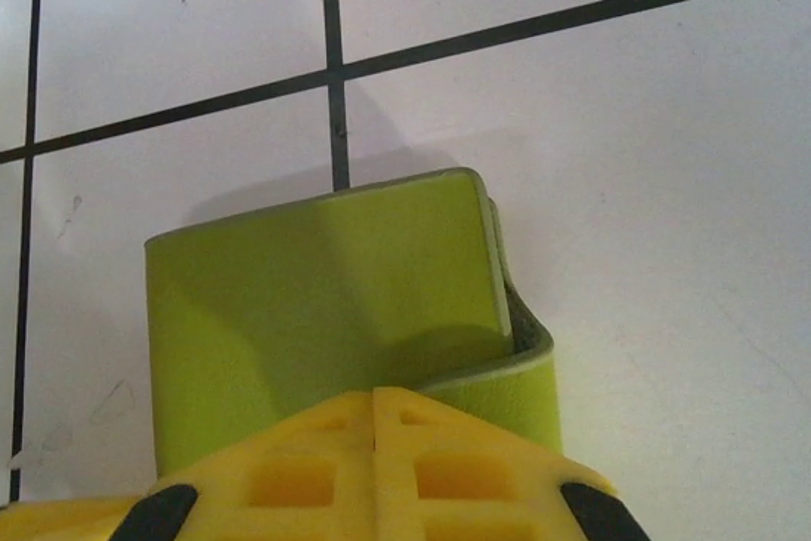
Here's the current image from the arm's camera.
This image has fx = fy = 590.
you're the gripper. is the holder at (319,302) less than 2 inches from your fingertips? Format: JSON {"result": true}
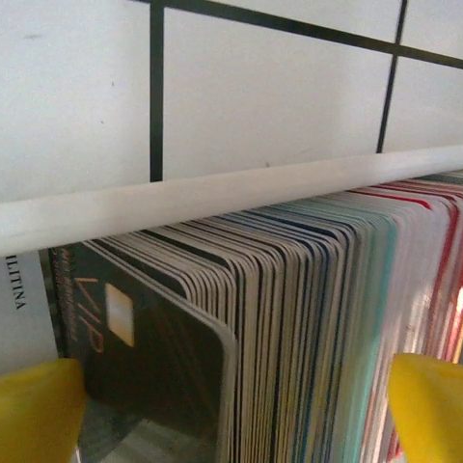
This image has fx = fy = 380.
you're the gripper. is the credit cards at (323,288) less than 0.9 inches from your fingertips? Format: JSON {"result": false}
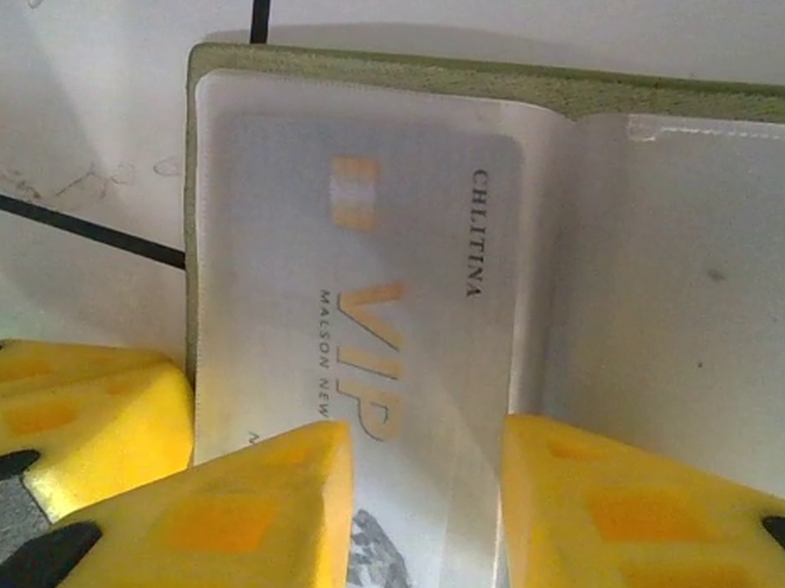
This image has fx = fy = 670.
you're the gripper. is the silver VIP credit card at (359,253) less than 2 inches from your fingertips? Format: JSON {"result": true}
